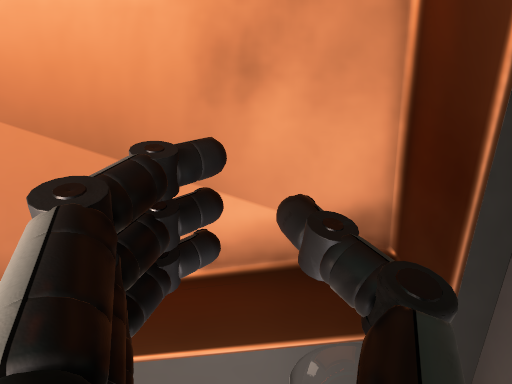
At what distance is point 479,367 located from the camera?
3.864 feet

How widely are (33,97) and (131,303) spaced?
0.165m

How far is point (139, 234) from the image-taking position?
9.9 centimetres

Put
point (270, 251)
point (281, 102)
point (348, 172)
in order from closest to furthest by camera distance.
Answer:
point (281, 102), point (348, 172), point (270, 251)

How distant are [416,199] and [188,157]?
0.543 feet

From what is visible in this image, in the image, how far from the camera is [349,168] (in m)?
0.218

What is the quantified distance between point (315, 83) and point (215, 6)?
72mm

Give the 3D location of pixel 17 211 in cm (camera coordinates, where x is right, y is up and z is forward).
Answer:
(-18.5, -1.5, 23.5)

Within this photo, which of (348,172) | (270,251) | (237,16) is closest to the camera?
(237,16)

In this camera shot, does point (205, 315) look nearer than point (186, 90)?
No

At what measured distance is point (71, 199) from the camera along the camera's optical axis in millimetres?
71

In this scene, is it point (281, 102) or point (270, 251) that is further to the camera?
point (270, 251)

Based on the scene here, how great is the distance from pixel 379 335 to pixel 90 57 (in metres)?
0.203

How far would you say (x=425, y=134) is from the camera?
18.2 centimetres

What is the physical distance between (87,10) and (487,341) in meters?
1.463

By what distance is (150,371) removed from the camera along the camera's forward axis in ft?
1.172

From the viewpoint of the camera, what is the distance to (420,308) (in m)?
0.081

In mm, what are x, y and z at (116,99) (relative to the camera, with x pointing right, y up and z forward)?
(-89, 59, 193)

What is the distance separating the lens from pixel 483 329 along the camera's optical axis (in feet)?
0.900

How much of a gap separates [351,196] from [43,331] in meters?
0.214

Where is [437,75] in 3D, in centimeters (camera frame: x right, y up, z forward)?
(9.6, 6.2, 16.1)

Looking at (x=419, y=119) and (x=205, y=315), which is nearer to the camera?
(x=419, y=119)

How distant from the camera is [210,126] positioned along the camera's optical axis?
20.2cm
